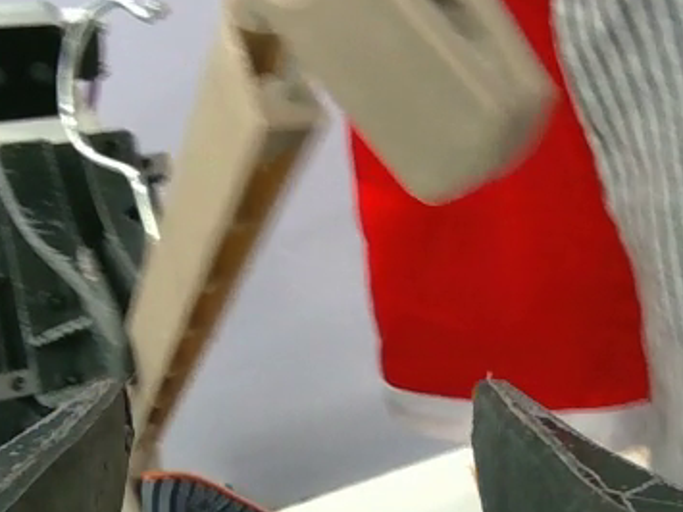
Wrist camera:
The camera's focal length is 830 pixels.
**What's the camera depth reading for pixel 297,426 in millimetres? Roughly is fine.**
approx. 816 millimeters

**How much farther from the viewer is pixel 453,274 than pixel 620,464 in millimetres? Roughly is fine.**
approx. 197 millimeters

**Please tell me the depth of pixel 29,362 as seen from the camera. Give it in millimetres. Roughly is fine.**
approx. 302 millimeters

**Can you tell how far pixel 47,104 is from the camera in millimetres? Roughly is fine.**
approx. 340 millimeters

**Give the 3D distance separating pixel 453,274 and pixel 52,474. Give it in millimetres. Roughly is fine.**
approx. 211 millimeters

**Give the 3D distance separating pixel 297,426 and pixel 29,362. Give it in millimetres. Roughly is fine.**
approx. 535 millimeters

